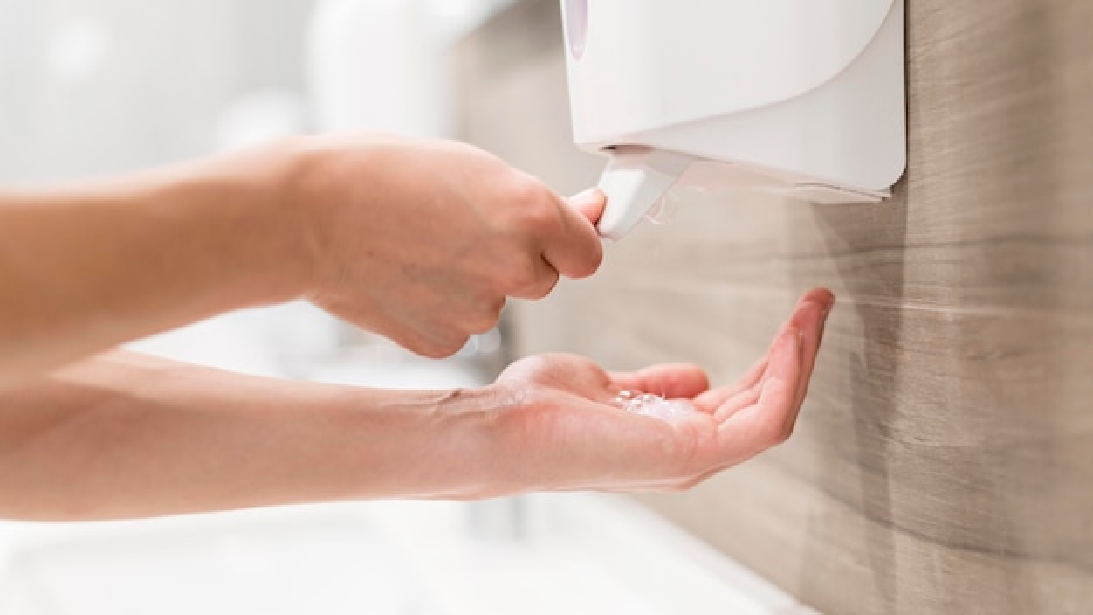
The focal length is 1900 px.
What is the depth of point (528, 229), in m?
0.733
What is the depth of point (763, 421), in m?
0.791
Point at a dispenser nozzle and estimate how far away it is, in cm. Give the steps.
Location: (636, 186)
Endpoints: (599, 233), (666, 151)
Span in the image = sqrt((666 - 599)^2 + (233 - 151)^2) = 106 px
True span ≈ 4.3 cm
Depth = focal length * true span / span in the image = 1900 * 4.3 / 106 = 77.1 cm
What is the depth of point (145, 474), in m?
0.805
